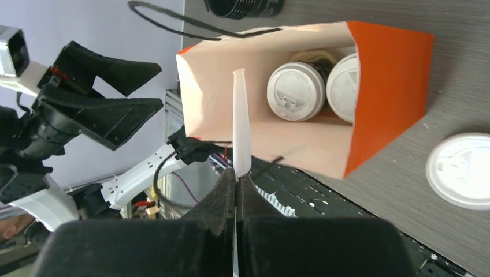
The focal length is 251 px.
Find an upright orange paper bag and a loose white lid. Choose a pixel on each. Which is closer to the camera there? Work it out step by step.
Upright orange paper bag: pixel (387, 86), depth ≈ 21.4 cm
Loose white lid: pixel (462, 170), depth ≈ 30.6 cm
Comparison: 21.4 < 30.6
Answer: upright orange paper bag
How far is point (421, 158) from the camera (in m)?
0.371
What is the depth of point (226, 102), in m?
0.353
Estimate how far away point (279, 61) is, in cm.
41.8
